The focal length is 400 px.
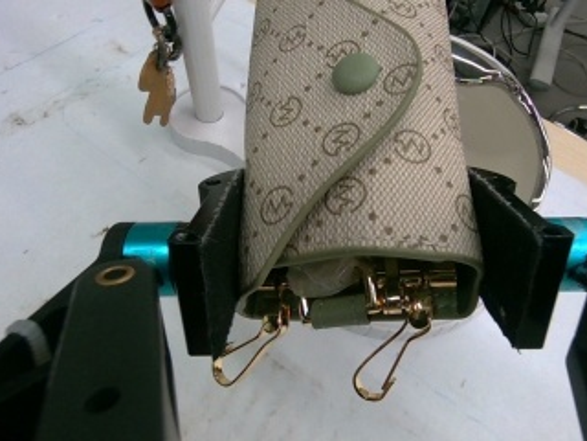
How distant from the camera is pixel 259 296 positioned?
97 millimetres

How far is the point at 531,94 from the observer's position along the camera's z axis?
1282 mm

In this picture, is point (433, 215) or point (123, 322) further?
point (433, 215)

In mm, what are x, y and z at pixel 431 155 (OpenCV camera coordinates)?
(32, -15, 89)

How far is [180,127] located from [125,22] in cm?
15.3

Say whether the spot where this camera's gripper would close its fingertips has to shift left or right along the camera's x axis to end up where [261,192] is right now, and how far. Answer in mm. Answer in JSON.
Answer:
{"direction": "left", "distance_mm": 24}

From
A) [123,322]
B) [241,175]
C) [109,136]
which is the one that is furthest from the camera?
[109,136]

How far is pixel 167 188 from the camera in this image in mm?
270

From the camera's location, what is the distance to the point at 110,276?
0.240 ft

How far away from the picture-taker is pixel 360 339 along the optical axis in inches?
8.76

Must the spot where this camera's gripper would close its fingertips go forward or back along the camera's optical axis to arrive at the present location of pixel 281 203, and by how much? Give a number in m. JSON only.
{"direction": "back", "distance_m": 0.020}

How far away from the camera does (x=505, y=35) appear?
4.779 ft

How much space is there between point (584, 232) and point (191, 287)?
0.08 m

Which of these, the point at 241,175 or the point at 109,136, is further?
the point at 109,136

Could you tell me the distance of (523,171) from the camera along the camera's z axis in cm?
16.9

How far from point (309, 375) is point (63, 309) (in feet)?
0.53

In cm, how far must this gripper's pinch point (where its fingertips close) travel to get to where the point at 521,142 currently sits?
11.3

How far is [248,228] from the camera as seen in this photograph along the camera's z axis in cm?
9.6

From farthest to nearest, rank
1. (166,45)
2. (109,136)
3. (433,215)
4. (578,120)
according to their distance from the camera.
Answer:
(578,120), (109,136), (166,45), (433,215)

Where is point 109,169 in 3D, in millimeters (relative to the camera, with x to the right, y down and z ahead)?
(-123, -34, 276)

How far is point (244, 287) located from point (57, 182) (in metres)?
0.23

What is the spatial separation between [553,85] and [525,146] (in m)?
1.45

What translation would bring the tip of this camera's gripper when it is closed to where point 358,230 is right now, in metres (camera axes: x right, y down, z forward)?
(-0.003, -0.004, -0.028)

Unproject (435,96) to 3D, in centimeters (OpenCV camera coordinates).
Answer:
(3.4, -3.0, 9.4)

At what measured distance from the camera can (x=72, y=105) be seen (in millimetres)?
306

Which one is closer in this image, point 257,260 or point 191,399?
point 257,260

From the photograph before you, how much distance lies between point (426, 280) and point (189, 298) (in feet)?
0.17
